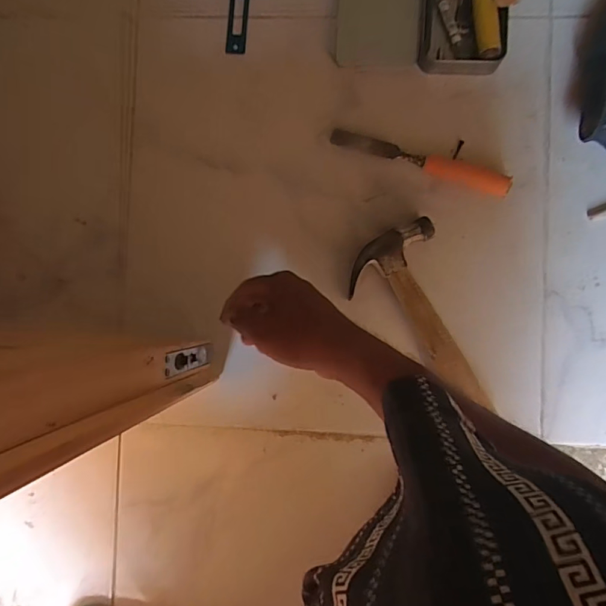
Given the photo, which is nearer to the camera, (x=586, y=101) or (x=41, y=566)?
(x=586, y=101)

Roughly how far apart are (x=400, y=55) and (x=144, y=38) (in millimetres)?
318

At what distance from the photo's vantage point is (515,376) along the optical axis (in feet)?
1.694

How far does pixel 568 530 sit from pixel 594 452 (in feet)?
1.463

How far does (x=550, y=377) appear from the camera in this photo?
1.689ft

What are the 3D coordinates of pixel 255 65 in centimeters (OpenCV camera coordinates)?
(-5.9, -29.4, 55.0)

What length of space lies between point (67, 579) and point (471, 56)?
0.805m

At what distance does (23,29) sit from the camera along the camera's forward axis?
556mm

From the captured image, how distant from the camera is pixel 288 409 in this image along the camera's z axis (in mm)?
534

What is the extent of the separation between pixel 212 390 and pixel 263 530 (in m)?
0.179

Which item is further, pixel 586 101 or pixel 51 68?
pixel 51 68

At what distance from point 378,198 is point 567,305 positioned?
0.253 metres

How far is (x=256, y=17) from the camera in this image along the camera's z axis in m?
0.551

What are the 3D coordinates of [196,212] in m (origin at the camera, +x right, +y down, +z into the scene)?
(-0.131, -0.111, 0.548)

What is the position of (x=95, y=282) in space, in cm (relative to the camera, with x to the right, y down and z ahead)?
(-25.2, -2.5, 54.1)

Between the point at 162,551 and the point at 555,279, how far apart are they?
575mm

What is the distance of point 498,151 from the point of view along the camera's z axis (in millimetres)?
527

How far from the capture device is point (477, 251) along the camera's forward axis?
52.4 centimetres

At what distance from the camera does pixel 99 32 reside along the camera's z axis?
0.556m

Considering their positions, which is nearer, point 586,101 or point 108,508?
point 586,101

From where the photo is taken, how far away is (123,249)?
0.545 m
